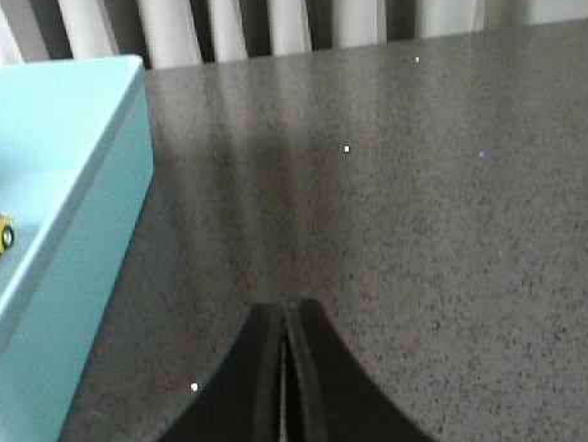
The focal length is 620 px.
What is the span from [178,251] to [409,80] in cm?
33.9

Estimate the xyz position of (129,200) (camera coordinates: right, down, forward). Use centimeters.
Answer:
(-11.9, -1.5, 45.3)

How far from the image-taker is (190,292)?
41.0 centimetres

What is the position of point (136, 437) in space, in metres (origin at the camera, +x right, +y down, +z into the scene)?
(-0.078, 0.107, 0.321)

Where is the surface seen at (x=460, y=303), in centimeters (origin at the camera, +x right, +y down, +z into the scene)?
(10.0, 5.0, 38.0)

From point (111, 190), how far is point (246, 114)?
0.250 meters

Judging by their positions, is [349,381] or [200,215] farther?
[200,215]

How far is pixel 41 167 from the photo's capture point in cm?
54.8

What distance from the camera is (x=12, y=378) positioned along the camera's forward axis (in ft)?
0.856

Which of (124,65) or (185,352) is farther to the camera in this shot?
(124,65)

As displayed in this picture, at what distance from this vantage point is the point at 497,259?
40.9cm

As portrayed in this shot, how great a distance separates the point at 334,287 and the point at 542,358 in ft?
0.420

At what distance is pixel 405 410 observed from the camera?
32.2 cm

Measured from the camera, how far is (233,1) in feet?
2.378

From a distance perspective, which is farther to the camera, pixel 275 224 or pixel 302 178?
pixel 302 178

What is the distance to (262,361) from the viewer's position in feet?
0.299

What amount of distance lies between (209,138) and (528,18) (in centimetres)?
43.6

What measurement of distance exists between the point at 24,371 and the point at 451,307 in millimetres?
234

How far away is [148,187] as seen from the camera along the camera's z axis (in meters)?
0.518

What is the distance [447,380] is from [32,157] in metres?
0.396

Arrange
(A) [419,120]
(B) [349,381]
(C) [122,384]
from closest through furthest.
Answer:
(B) [349,381], (C) [122,384], (A) [419,120]

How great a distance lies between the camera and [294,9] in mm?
728

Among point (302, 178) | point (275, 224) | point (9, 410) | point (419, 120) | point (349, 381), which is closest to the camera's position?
point (349, 381)
